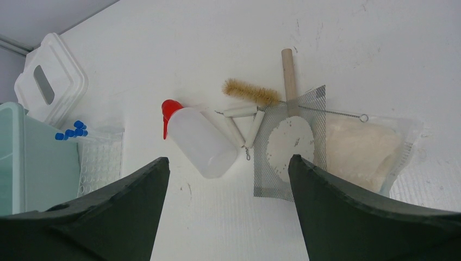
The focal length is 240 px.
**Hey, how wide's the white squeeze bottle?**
5.7 centimeters

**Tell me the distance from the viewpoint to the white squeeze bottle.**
31.2 centimeters

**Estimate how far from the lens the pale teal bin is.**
39.0 centimeters

